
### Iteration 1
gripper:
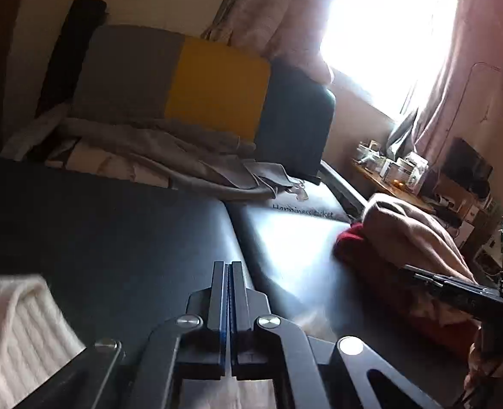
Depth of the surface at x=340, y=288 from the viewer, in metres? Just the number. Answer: 0.470

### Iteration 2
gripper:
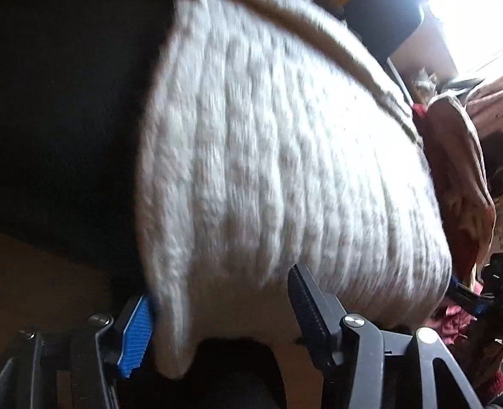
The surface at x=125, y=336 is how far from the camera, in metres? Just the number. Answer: 0.071
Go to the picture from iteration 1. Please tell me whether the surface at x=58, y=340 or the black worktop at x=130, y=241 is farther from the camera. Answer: black worktop at x=130, y=241
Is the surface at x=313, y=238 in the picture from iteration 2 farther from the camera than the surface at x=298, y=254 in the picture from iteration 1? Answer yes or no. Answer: no
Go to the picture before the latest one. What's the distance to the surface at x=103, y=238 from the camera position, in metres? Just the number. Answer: 0.349
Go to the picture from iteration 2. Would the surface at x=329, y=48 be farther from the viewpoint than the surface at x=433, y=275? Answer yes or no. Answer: yes
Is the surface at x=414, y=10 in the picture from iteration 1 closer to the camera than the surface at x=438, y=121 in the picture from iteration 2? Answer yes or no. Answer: no
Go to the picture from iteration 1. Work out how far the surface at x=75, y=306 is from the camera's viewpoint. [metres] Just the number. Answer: 0.237
